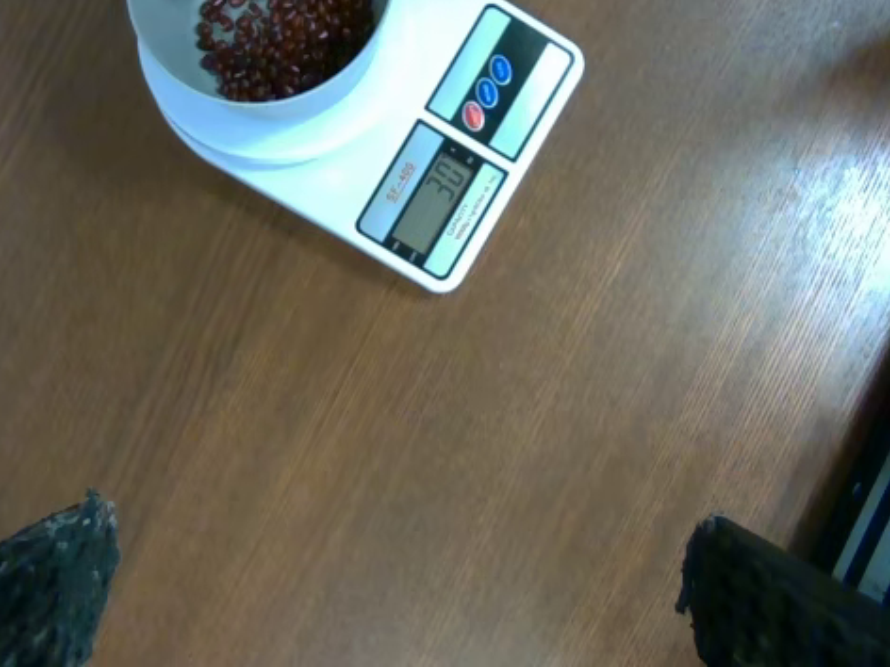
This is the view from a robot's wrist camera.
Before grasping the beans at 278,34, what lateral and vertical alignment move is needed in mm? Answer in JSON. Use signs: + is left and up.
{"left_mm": 64, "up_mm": 70}

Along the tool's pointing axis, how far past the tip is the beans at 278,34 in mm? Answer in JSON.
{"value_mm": 259}

